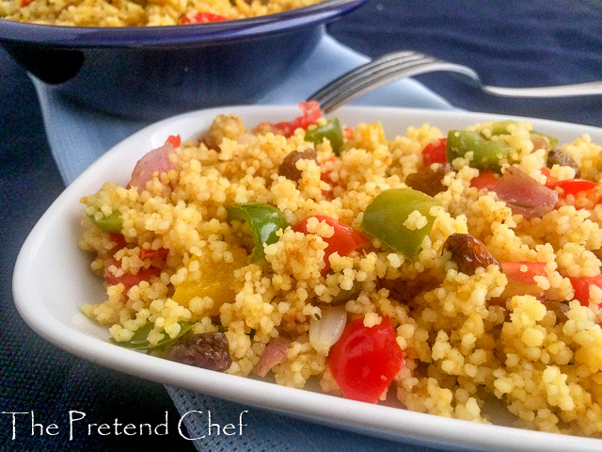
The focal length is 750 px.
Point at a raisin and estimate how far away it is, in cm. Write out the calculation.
Pixel: (202, 351)
Edge pixels: (168, 348), (229, 353)
Apparent size = sqrt((229 - 168)^2 + (353 - 348)^2) = 61 px
True size ≈ 1.3 cm
Depth = focal length * true size / apparent size = 750 * 1.3 / 61 = 16.0 cm
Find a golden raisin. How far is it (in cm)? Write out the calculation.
Pixel: (468, 252)
Edge pixels: (446, 240), (500, 267)
Apparent size = sqrt((500 - 446)^2 + (267 - 240)^2) = 60 px
True size ≈ 1.4 cm
Depth = focal length * true size / apparent size = 750 * 1.4 / 60 = 17.5 cm
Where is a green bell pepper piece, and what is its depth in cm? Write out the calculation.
Pixel: (145, 344)
Edge pixels: (111, 343), (191, 328)
Apparent size = sqrt((191 - 111)^2 + (343 - 328)^2) = 81 px
True size ≈ 1.9 cm
Depth = focal length * true size / apparent size = 750 * 1.9 / 81 = 17.6 cm
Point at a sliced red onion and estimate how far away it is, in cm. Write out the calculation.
Pixel: (525, 194)
Edge pixels: (499, 180), (552, 208)
Apparent size = sqrt((552 - 499)^2 + (208 - 180)^2) = 60 px
True size ≈ 1.5 cm
Depth = focal length * true size / apparent size = 750 * 1.5 / 60 = 18.8 cm
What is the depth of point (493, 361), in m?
0.17
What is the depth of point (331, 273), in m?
0.18
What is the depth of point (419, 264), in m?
0.17
